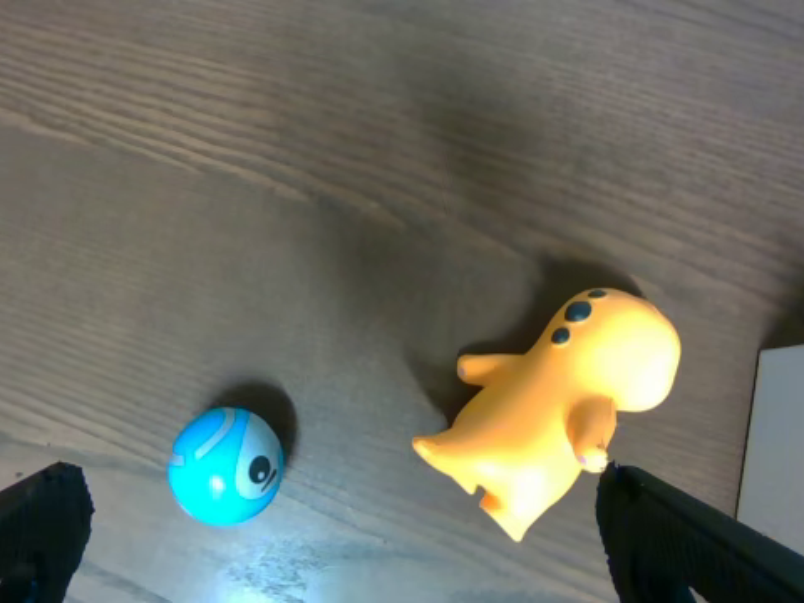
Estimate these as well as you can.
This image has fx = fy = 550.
I need the width of the blue ball. Use inches. Leave out the unit.

2.3

